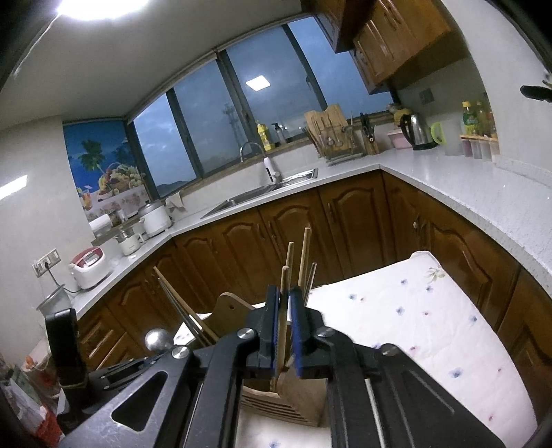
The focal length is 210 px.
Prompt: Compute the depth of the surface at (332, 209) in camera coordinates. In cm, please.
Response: ~108.9 cm

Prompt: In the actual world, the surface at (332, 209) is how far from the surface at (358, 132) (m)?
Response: ~0.678 m

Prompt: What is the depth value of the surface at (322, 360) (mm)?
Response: ~62 mm

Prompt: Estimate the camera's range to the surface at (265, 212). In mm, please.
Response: ~1162 mm

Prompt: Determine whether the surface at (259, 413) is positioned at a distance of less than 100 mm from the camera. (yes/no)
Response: No

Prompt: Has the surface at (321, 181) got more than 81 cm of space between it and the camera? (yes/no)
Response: Yes

